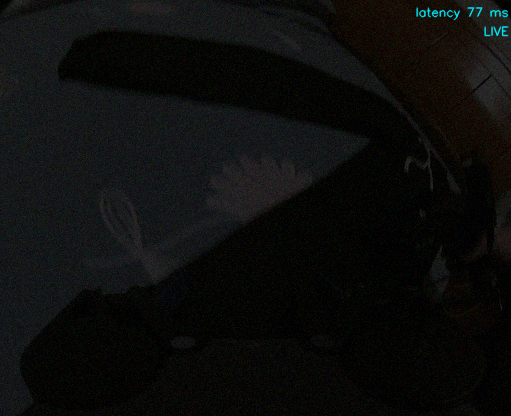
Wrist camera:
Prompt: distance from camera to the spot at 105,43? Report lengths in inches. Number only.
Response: 9.7

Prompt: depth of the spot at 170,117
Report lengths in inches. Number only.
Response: 9.5

